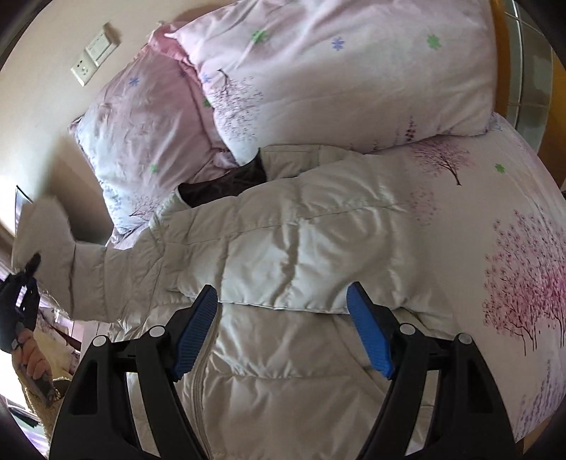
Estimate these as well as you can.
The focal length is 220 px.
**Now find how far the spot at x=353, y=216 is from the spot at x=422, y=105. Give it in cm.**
20.0 centimeters.

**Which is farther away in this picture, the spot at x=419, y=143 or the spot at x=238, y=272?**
The spot at x=419, y=143.

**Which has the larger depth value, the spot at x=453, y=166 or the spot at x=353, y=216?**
The spot at x=453, y=166.

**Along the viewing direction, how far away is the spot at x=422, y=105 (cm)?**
21.9 centimeters.

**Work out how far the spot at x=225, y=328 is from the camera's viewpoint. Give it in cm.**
22.6 centimeters.

